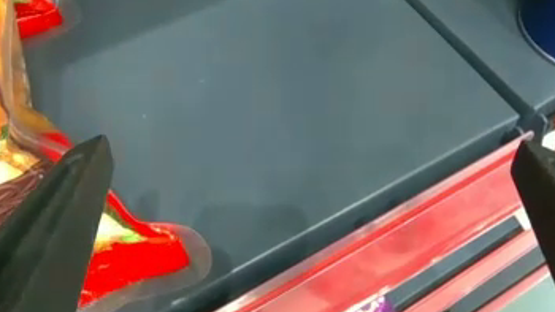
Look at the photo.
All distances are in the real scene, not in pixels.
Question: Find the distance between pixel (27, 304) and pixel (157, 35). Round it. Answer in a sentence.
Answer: The actual distance between pixel (27, 304) and pixel (157, 35) is close to 7 in.

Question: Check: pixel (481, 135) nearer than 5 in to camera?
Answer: no

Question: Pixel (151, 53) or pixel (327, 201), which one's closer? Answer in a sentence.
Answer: When pixel (327, 201) and pixel (151, 53) are compared by distance to the camera, the closer is pixel (327, 201).

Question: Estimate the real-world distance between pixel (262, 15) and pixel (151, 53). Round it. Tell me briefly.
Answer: From pixel (262, 15) to pixel (151, 53) it is 2 in.

